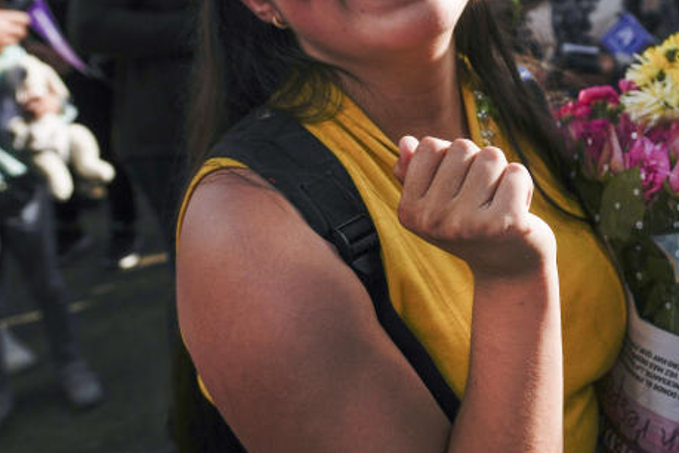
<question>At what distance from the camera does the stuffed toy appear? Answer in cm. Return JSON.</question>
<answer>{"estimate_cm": 196.9}</answer>
